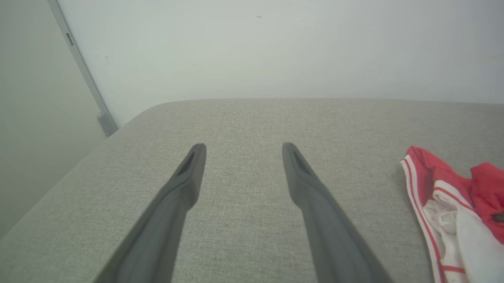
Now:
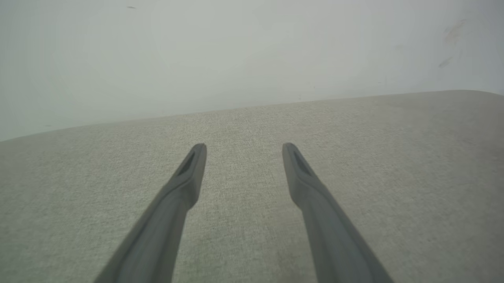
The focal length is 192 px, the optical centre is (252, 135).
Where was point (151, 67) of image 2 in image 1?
[264, 60]
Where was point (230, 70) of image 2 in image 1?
[323, 65]
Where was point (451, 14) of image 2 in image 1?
out of view
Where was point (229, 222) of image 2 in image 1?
[338, 156]
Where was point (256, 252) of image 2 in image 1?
[355, 170]
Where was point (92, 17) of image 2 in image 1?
[231, 22]
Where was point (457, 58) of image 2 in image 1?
out of view
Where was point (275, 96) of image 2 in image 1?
[360, 91]
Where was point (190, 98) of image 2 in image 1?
[287, 86]
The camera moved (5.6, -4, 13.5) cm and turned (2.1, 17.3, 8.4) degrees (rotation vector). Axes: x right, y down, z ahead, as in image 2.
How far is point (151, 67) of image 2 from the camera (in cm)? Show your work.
Match in image 1: (264, 60)
Lens distortion: small
Corrected for the turn = (264, 60) rotated by (-2.1, -17.3, -8.4) degrees = (195, 69)
Disparity in x = 195 - 151 = 44 px
Pixels from centre = 195 - 252 = -57 px
Depth = (focal length * move right - pixels from centre * move ahead) / disparity = (192 * 5.6 - (-57) * 13.5) / 44 = (1075.2 - (-769.5)) / 44 = 1844.7 / 44 = 41.9 cm
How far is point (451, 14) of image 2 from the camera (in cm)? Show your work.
Match in image 1: out of view, so can't triangulate
Depth ≈ 48.7 cm
